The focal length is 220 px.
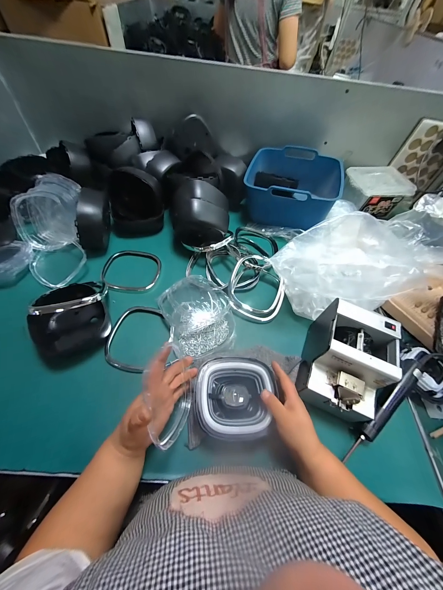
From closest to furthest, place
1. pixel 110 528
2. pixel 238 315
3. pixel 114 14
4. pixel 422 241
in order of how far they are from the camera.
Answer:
pixel 110 528 → pixel 238 315 → pixel 422 241 → pixel 114 14

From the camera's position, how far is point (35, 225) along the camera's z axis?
0.640 meters

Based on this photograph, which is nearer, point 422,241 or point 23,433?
point 422,241

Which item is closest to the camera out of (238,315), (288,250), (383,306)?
(288,250)

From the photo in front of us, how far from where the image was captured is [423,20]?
4.579ft

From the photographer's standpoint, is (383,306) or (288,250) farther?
(383,306)

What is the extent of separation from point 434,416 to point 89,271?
89.9 centimetres

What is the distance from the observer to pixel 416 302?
58.3cm

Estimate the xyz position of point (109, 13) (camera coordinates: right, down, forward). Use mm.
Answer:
(-659, -1660, 1312)

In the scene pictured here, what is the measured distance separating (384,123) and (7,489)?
7.209 feet

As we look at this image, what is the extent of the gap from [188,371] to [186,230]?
401 mm

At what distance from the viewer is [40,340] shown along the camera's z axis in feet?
1.526

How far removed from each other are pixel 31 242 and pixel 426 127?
131.5 cm

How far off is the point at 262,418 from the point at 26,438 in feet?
3.050

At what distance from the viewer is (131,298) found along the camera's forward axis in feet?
1.880

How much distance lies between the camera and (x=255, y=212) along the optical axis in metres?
0.720

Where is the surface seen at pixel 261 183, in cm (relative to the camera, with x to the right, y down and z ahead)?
(14.6, -40.1, 80.1)

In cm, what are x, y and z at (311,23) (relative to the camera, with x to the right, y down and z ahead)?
(64.7, -194.3, 159.2)

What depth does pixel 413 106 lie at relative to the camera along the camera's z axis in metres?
0.958

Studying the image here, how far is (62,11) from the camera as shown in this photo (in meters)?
1.302

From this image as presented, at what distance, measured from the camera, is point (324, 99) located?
74.9 cm

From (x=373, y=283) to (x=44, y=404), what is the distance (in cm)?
116.8

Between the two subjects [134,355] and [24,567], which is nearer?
[24,567]
